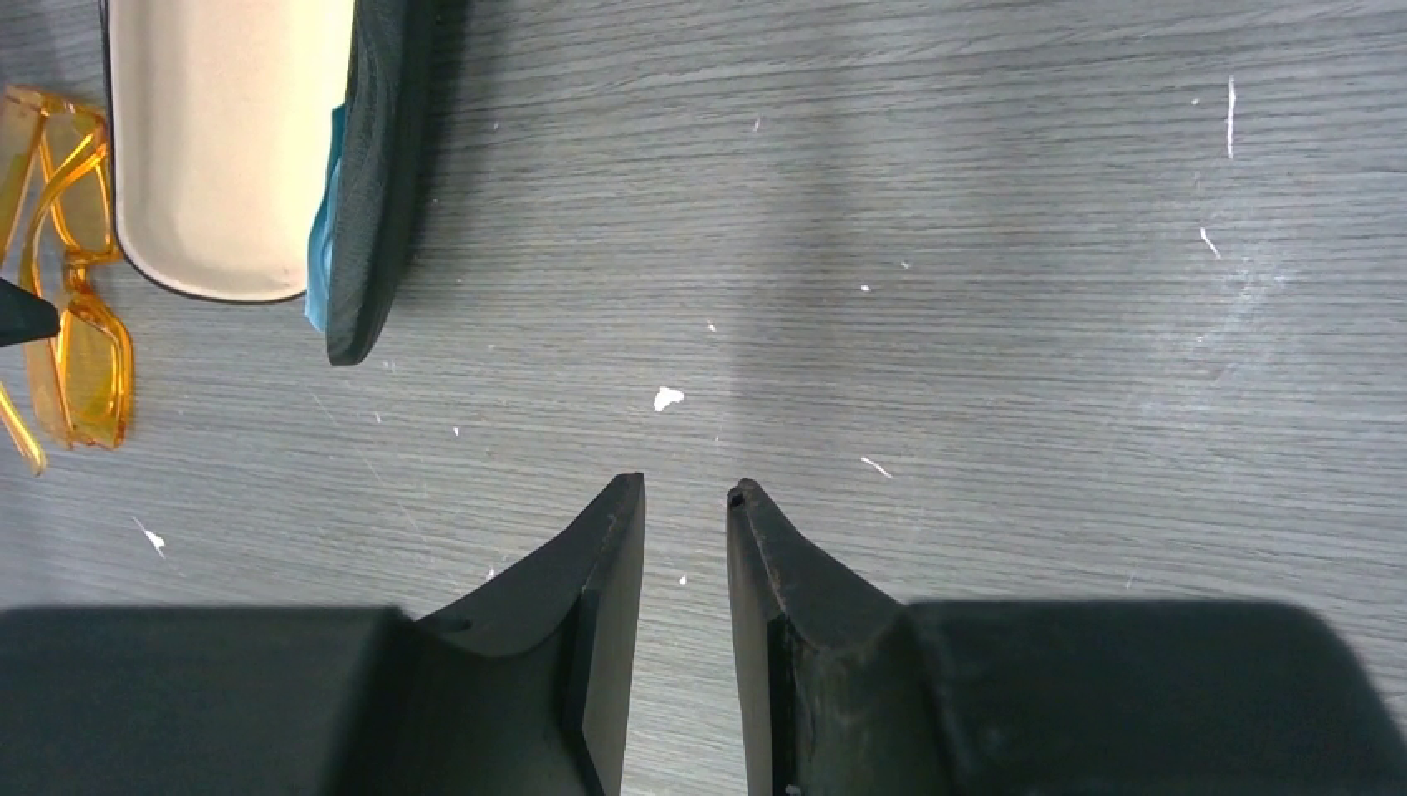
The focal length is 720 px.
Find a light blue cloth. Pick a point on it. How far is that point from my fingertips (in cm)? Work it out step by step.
Where the fingertips would meet: pixel (680, 494), depth: about 14.9 cm
Light blue cloth: pixel (319, 239), depth: about 18.7 cm
Forward = object depth - fingertip depth = 18.7 - 14.9 = 3.8 cm
Right of the fingertips: about -9.5 cm
Down from the fingertips: about -6.2 cm
Total distance = sqrt(forward^2 + right^2 + down^2) = sqrt(3.8^2 + (-9.5)^2 + (-6.2)^2) = 12.0 cm
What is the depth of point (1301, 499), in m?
0.170
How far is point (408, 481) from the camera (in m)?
0.268
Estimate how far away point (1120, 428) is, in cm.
17.9
